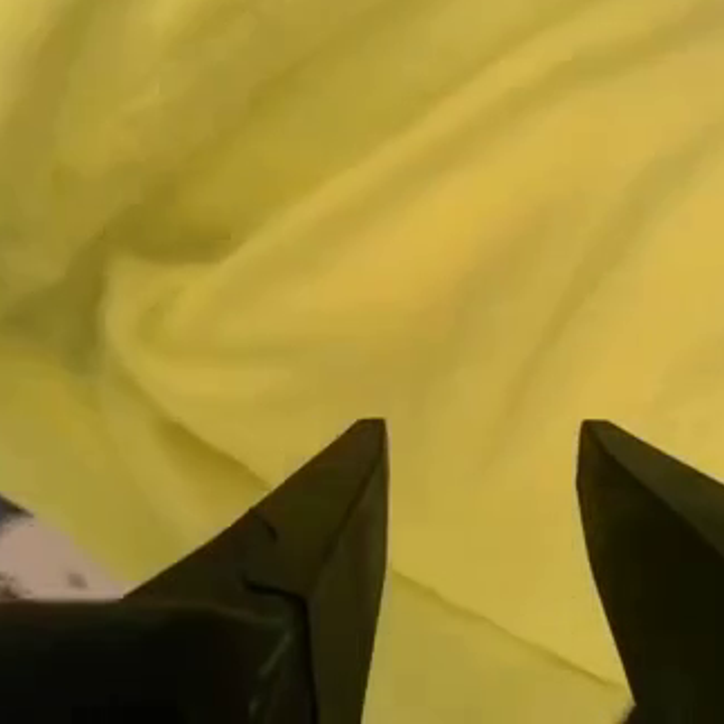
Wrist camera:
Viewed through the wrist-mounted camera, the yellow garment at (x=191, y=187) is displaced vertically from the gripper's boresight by 30 millimetres up.
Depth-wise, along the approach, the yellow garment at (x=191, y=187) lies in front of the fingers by 65 millimetres.
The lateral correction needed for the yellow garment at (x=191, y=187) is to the left.
